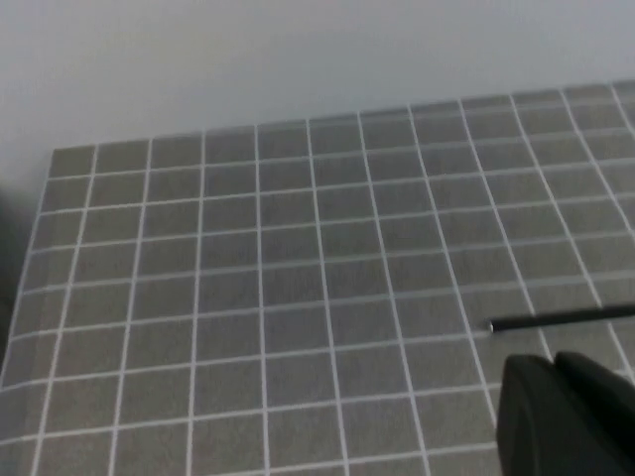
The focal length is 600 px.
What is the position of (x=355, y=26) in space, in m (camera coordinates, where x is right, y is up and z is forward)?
(0.034, 0.181, 0.496)

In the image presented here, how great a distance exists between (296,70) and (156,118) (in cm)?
13.4

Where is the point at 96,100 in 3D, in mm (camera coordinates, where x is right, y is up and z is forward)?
(-187, 126, 520)

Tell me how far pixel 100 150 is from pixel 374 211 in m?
0.265

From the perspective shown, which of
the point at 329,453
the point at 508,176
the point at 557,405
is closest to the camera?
the point at 557,405

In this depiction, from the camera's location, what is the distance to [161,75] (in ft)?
1.669

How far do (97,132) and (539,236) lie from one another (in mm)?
394

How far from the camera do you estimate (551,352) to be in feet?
1.367

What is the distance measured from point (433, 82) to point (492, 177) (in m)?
0.103

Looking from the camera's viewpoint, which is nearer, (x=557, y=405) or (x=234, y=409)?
(x=557, y=405)

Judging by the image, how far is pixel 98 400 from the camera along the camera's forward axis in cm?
40.5

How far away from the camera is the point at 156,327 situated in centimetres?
44.0

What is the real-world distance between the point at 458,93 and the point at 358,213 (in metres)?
0.164

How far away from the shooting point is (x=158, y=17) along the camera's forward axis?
0.468 m

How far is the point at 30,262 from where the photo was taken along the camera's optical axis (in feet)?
1.588

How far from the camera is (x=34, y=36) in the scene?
0.467 meters

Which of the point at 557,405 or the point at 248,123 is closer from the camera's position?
the point at 557,405

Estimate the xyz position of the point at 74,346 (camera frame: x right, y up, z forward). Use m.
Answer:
(-0.171, -0.072, 0.432)

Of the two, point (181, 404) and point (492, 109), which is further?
point (492, 109)

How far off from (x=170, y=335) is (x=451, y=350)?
0.201 meters

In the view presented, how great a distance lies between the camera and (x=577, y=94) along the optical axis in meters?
0.588

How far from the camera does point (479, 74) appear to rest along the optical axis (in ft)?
1.802

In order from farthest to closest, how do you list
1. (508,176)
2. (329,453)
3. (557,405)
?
(508,176) → (329,453) → (557,405)
